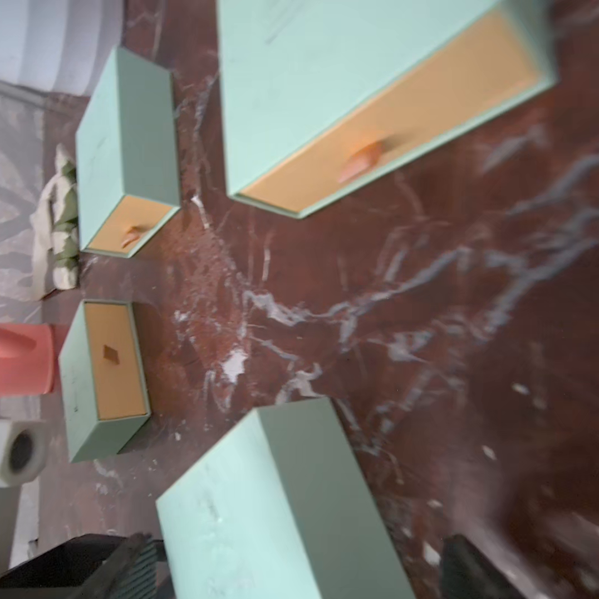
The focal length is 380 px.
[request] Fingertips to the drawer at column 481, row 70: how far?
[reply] 4.5 inches
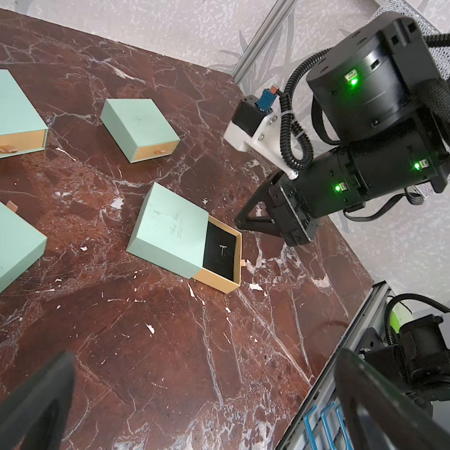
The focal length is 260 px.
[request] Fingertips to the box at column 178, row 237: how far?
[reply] 9.6 inches
